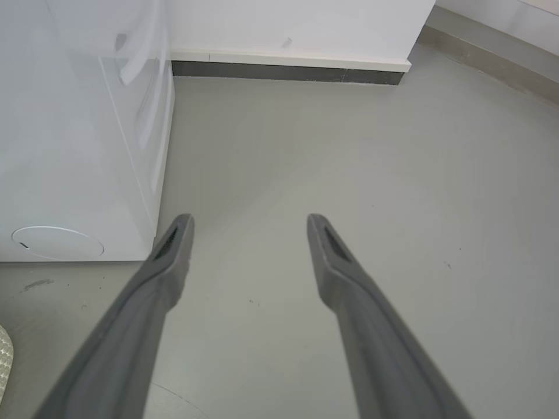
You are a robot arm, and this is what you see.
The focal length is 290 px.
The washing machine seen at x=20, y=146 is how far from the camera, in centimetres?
22.5 centimetres
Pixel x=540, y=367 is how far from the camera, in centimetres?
49.0 centimetres
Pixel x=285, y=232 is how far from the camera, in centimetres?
55.6 centimetres
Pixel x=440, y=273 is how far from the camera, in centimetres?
56.2 centimetres
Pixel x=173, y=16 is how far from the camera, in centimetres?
68.8 centimetres
